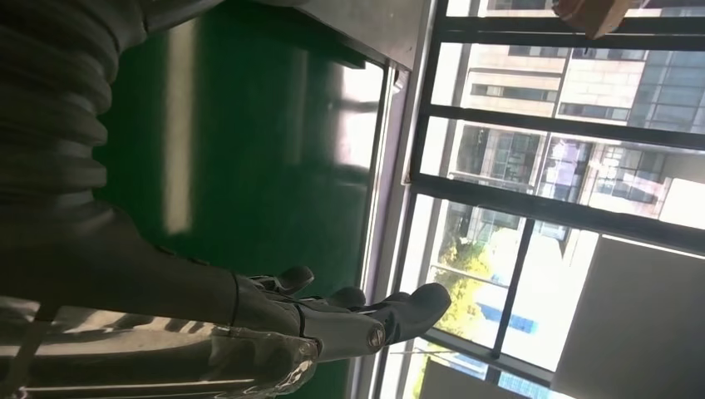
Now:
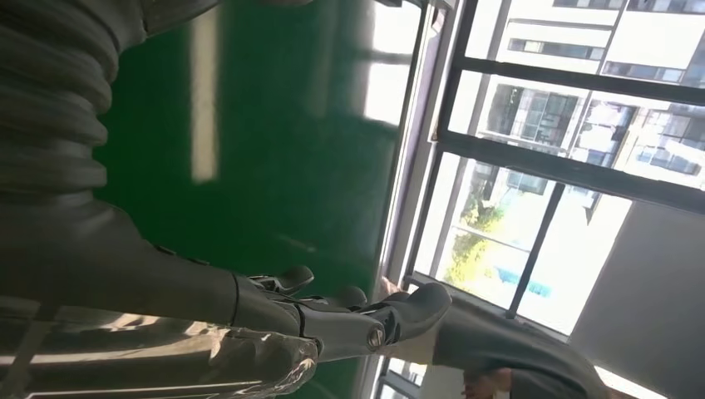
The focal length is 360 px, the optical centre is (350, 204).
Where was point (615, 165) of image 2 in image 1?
[581, 198]
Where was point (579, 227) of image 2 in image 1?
[555, 261]
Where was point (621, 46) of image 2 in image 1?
[571, 89]
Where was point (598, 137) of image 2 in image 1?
[562, 172]
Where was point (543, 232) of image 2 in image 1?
[520, 266]
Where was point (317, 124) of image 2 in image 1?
[292, 171]
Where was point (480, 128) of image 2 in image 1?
[451, 169]
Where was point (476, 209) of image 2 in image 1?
[455, 246]
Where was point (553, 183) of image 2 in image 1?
[524, 218]
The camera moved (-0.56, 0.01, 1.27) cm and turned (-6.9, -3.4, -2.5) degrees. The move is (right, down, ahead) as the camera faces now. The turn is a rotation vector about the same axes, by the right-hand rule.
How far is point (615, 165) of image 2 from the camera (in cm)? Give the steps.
In image 1: (581, 198)
Lens distortion: small
Without the rotation = (581, 198) rotated by (6.9, 3.4, 2.5) degrees = (615, 164)
Disparity in y = 164 - 165 = -1 px, too small to triangulate
Depth by eye ~ 225.5 cm
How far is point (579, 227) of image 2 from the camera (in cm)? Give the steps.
In image 1: (555, 261)
Lens distortion: small
Without the rotation = (555, 261) rotated by (6.9, 3.4, 2.5) degrees = (579, 228)
Disparity in y = 228 - 227 = 1 px, too small to triangulate
Depth by eye ~ 245.2 cm
